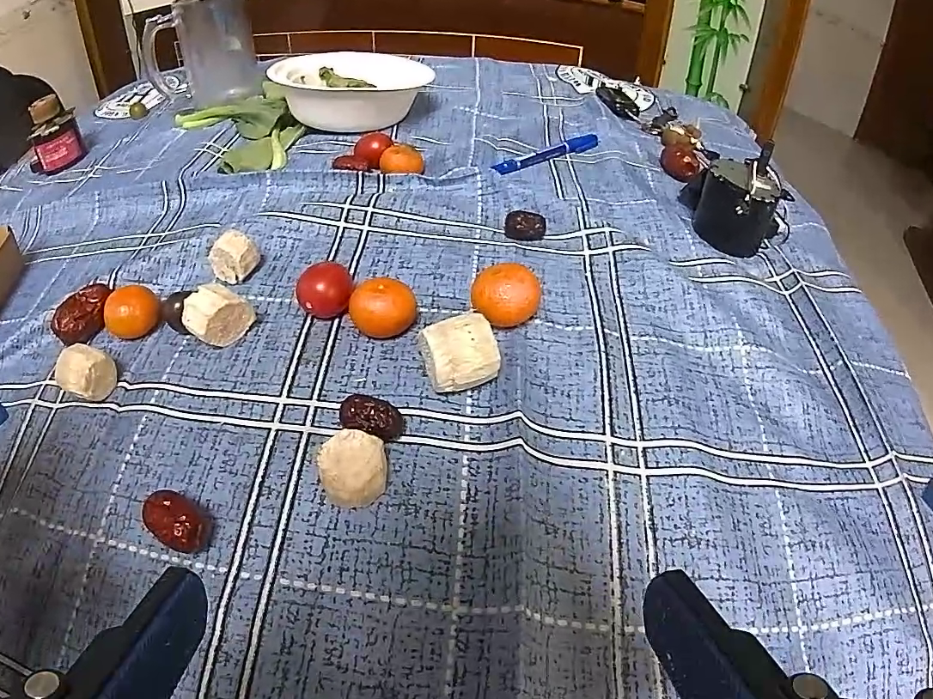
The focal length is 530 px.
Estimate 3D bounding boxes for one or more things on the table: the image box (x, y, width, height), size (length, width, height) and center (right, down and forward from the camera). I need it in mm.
1. red date: [142, 489, 70, 65], [29, 20, 15], [-115, 67, 179] mm

